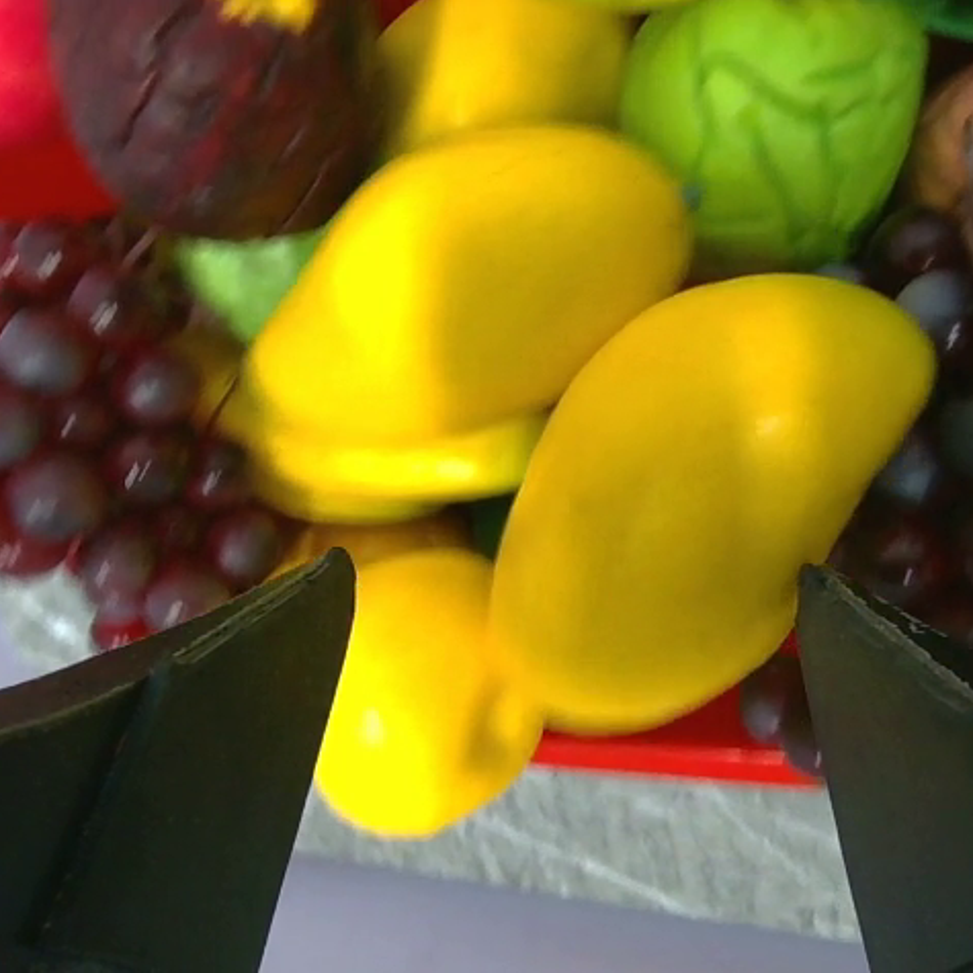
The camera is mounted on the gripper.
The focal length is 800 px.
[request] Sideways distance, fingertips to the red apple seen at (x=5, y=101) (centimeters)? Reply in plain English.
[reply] To be in line with the red apple seen at (x=5, y=101), the fingertips should slide 13.7 cm left.
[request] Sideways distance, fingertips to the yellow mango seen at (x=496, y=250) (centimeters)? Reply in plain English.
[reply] To be in line with the yellow mango seen at (x=496, y=250), the fingertips should slide 1.5 cm left.
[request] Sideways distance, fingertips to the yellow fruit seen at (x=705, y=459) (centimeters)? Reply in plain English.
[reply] To be in line with the yellow fruit seen at (x=705, y=459), the fingertips should slide 2.3 cm right.
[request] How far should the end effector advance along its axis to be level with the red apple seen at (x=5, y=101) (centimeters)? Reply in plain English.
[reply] Projected onto the approach axis, the distance from the fingertips to the red apple seen at (x=5, y=101) comes to 10.6 cm.
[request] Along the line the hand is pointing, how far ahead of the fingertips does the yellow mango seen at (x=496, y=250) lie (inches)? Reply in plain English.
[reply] Along the gripper's pointing direction, the yellow mango seen at (x=496, y=250) lies ahead of the fingertips by 1.9 in.
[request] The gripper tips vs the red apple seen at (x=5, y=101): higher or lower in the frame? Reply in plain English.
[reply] The gripper tips are lower in the frame.
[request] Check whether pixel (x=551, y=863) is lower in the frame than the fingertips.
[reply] Yep.
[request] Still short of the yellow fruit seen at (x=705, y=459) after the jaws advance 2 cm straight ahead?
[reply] Nope.
